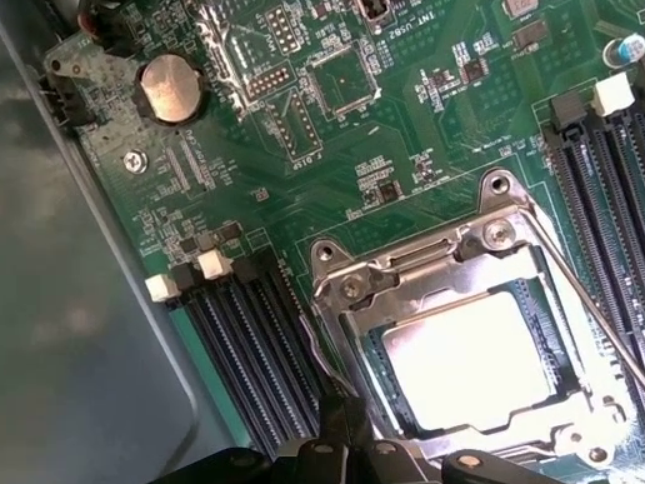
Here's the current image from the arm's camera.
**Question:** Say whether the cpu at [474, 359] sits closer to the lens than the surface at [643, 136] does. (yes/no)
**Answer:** No

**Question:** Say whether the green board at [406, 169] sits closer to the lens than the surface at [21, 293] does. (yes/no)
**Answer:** No

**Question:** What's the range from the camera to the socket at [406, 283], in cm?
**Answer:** 15 cm

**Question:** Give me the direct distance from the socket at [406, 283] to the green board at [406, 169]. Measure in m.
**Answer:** 0.03 m

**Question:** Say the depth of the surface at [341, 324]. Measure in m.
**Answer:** 0.16 m

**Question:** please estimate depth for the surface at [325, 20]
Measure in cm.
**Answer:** 14 cm

